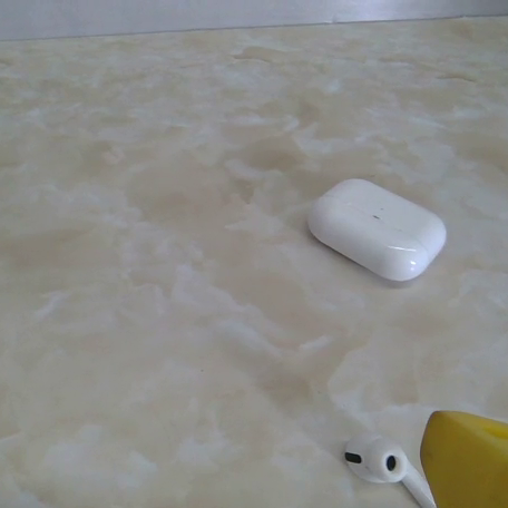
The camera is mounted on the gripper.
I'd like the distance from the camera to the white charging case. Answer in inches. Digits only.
7.6
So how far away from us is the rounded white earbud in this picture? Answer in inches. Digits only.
5.3
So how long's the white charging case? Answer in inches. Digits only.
2.3
